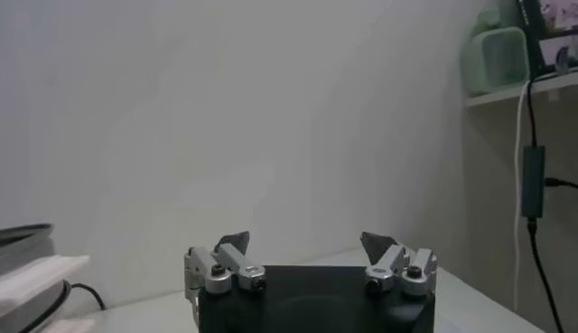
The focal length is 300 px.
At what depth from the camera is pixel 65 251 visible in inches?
23.11

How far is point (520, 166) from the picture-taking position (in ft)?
1.797

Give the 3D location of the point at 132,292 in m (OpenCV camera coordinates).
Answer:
(-0.325, 0.249, 0.604)

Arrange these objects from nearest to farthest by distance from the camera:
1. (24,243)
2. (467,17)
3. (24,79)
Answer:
1. (24,243)
2. (24,79)
3. (467,17)

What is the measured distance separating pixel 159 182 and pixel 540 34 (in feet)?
2.943

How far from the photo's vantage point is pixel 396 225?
69.4 cm

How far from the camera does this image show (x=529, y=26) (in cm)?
67.1

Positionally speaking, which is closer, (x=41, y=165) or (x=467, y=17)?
(x=41, y=165)

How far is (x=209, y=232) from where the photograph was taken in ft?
2.047

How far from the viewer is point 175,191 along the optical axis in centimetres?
61.1

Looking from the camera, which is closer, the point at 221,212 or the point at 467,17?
the point at 221,212

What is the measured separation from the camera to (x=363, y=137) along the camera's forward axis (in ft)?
2.193

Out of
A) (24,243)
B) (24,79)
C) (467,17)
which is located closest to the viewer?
(24,243)

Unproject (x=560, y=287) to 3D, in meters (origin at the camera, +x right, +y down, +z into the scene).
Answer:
(0.692, 0.302, 0.768)

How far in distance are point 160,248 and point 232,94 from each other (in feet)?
1.144

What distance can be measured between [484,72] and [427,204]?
0.317 meters

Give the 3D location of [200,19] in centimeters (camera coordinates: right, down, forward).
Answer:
(-18.5, -30.3, 60.1)

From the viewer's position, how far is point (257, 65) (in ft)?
2.045

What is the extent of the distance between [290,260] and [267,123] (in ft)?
0.976

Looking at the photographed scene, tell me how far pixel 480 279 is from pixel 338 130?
0.528 meters

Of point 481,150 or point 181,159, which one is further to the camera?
point 481,150

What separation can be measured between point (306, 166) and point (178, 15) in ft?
1.314

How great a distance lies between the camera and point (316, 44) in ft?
2.097
